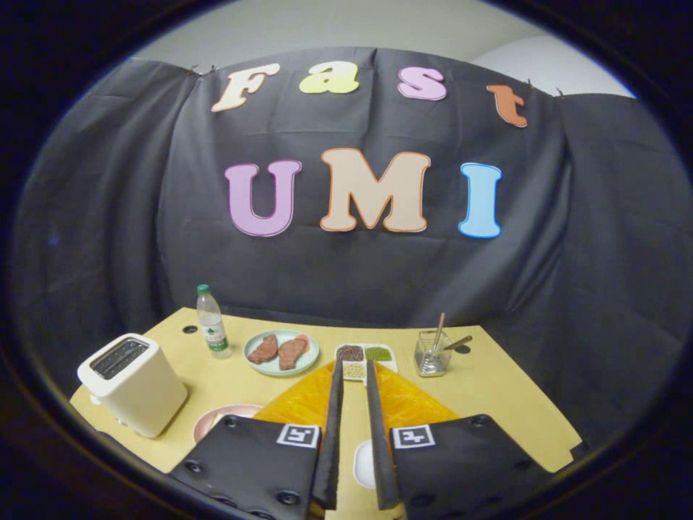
Q1. Could you estimate how far the point at (249,185) is from the camera?
A1. around 32.5 in

Q2. In terms of depth, which comes first from the camera: the point at (528,232) or the point at (253,362)?
A2. the point at (253,362)

Q3. What is the depth value of the point at (424,227)?
A3. around 31.6 in

Q4. Estimate the camera's range to the point at (545,280).
A4. around 30.0 in

Q5. Give the depth of the point at (281,321) relative to the camera.
A5. around 36.2 in

